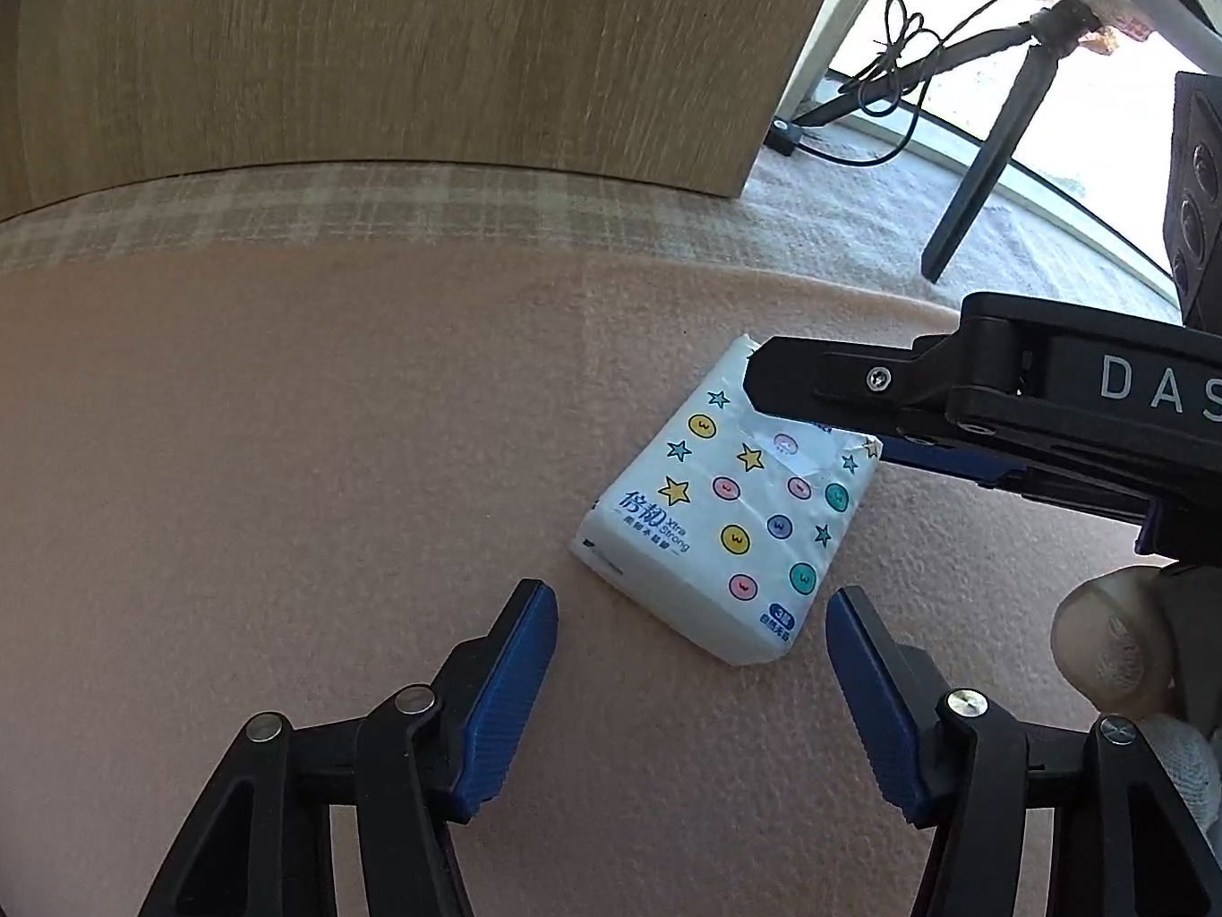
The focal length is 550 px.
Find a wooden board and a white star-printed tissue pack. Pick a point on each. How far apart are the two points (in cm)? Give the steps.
Wooden board: pixel (561, 2), depth ≈ 14.6 cm
White star-printed tissue pack: pixel (721, 531), depth ≈ 12.0 cm
Offset in the image plane ≈ 18.5 cm
Depth offset = 14.6 - 12.0 = 2.6 cm
Total distance = sqrt(offset in the image plane^2 + depth offset^2) = sqrt(18.5^2 + 2.6^2) = 18.7 cm
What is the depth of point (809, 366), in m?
0.117
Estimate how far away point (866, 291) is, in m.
0.223
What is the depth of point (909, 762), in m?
0.066
